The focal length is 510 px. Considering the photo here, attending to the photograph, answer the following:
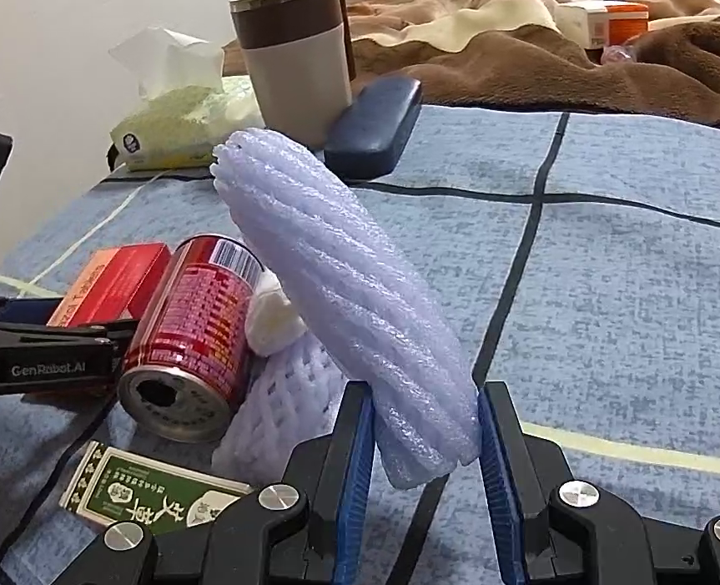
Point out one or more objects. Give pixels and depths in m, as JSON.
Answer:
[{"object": "foam sleeve", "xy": [348, 295], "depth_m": 0.120}]

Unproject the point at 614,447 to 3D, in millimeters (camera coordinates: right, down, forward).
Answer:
(88, 56, 160)

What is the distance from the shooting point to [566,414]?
17.7 cm

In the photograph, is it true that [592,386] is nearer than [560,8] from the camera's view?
Yes

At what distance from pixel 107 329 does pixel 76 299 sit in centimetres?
6.8

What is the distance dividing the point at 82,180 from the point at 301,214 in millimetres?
1448

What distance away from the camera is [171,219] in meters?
0.360

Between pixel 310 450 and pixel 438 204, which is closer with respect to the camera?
pixel 310 450

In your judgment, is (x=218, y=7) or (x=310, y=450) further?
(x=218, y=7)

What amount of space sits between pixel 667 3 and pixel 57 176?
1515 millimetres

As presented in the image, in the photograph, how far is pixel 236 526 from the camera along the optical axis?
73 mm

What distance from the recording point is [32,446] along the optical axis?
0.710 feet

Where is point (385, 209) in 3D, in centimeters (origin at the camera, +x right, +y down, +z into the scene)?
(1.5, -5.0, 31.0)

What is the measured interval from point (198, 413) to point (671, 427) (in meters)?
0.179

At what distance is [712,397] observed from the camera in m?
0.161

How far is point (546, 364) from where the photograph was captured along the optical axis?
196 mm

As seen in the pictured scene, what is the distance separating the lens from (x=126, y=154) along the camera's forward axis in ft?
1.479

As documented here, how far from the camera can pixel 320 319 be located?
4.83 inches
